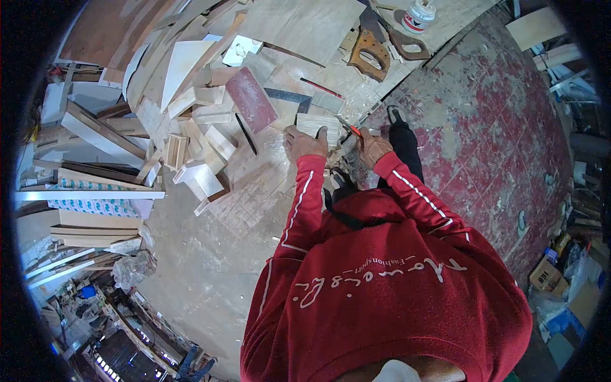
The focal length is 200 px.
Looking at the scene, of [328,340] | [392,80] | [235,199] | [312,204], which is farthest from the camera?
[235,199]

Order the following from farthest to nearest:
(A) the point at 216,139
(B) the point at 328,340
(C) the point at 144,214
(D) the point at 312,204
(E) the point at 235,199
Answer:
(C) the point at 144,214 > (E) the point at 235,199 > (A) the point at 216,139 > (D) the point at 312,204 > (B) the point at 328,340

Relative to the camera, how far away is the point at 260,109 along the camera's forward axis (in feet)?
1.599

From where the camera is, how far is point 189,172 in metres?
0.608

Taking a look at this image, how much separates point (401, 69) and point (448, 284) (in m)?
0.567

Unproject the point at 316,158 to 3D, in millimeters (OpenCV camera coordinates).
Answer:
(1, -86, 429)

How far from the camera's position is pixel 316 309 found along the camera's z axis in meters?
0.206

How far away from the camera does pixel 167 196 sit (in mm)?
1513

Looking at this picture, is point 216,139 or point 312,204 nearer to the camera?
point 312,204

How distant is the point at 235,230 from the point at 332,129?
0.472 metres

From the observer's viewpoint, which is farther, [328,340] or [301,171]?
[301,171]

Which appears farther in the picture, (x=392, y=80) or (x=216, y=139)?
(x=216, y=139)

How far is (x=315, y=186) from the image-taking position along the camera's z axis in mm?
415

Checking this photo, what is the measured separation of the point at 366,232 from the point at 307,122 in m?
0.326

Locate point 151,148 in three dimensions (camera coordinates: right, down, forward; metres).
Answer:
(-1.609, -0.477, 1.359)

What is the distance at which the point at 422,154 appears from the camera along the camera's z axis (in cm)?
106.1

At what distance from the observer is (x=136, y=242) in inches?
68.09

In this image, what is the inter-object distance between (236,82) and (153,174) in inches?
67.77

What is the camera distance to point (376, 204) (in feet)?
1.386

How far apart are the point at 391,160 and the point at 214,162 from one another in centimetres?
52.5

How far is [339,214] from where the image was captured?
475mm

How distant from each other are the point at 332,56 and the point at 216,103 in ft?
1.282

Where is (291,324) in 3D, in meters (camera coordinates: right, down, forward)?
(-0.030, 0.151, 0.197)
